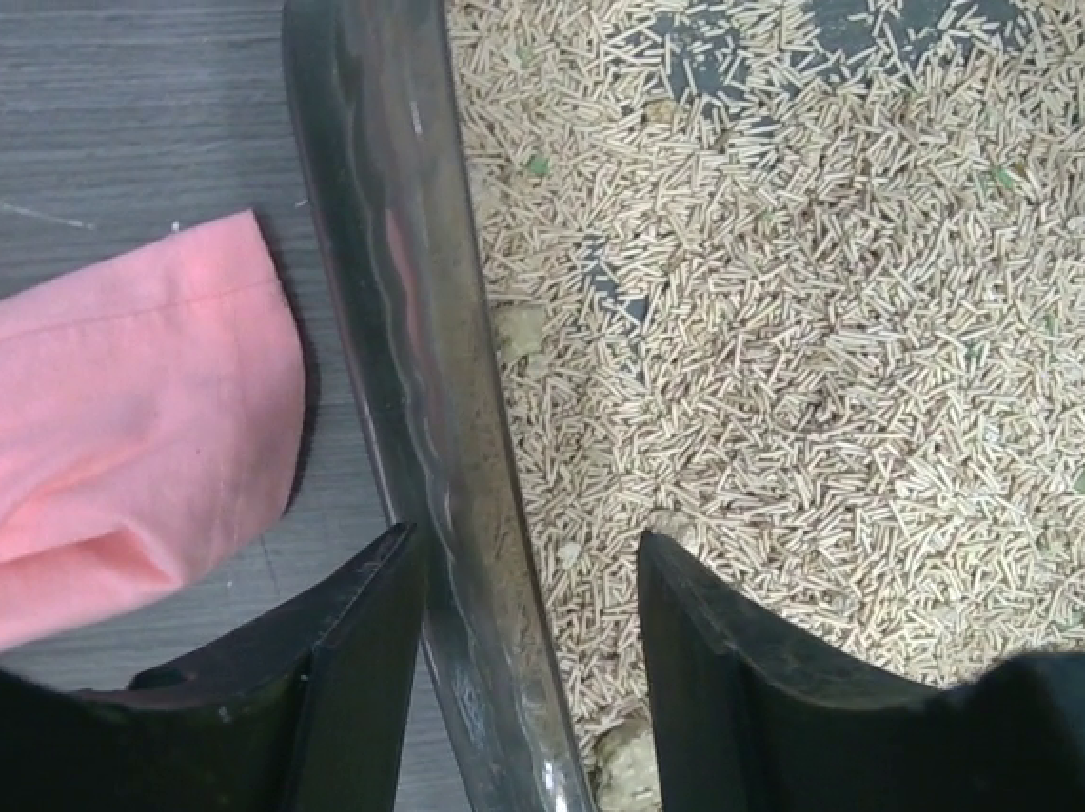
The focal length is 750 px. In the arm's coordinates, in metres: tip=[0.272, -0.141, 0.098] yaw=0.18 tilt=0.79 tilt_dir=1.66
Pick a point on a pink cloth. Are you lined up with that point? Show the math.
Pink cloth: pixel (117, 406)
Where the gripper would land if lowered straight down: (527, 542)
Offset right in the picture ~ -0.108 m
Offset up in the picture ~ 0.025 m
Picture right, in the arm's axes = (cos(yaw), sin(yaw)) = (cos(0.18), sin(0.18)) = (0.984, 0.179)
Picture up, in the arm's axes = (-sin(yaw), cos(yaw)) = (-0.179, 0.984)
Move = offset right * picture right + offset up * picture up = -0.108 * (0.984, 0.179) + 0.025 * (-0.179, 0.984) = (-0.111, 0.005) m
Goal = tip + move = (0.272, -0.141) + (-0.111, 0.005) = (0.161, -0.136) m
Distance to move = sqrt((-0.111)**2 + 0.005**2) = 0.111 m
Lined up (within 0.02 m)? 0.111 >= 0.02, so no
